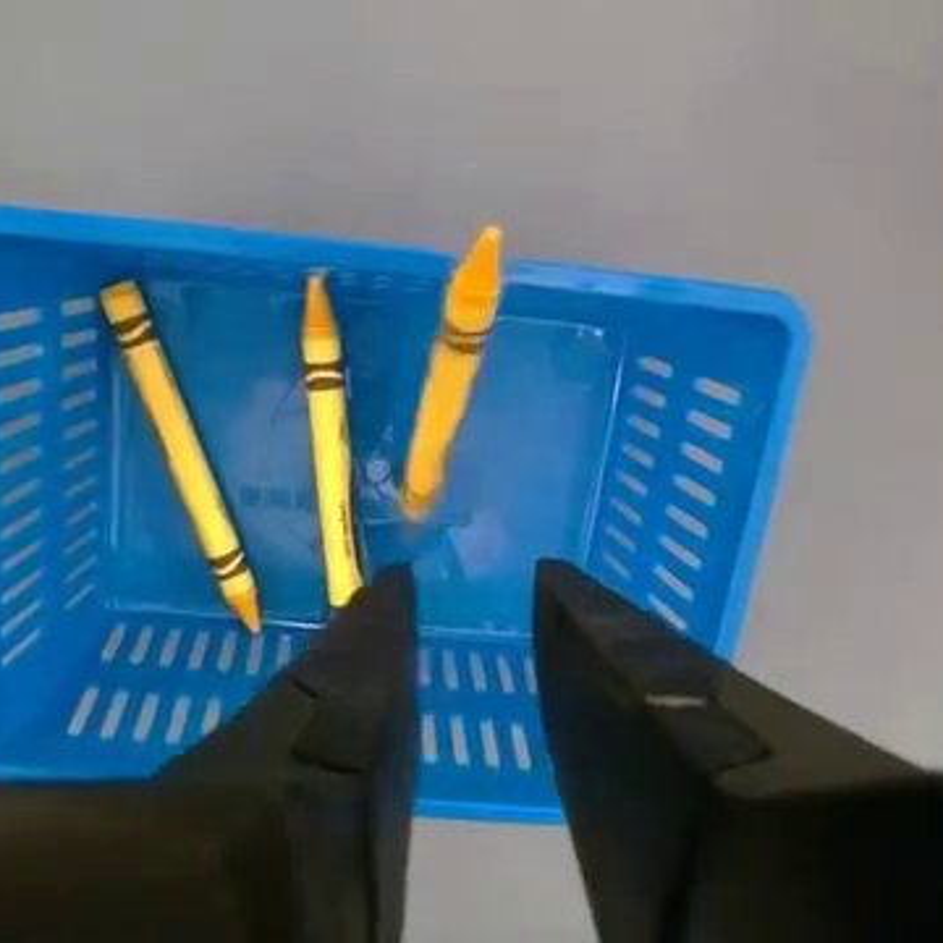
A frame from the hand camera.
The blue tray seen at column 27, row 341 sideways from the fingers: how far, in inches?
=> left: 3.3 inches
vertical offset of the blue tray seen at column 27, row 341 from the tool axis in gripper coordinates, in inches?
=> up: 0.8 inches
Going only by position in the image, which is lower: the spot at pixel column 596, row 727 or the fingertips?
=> the spot at pixel column 596, row 727
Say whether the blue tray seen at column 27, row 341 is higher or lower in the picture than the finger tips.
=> higher
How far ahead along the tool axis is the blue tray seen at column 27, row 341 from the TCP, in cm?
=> roughly 6.8 centimetres
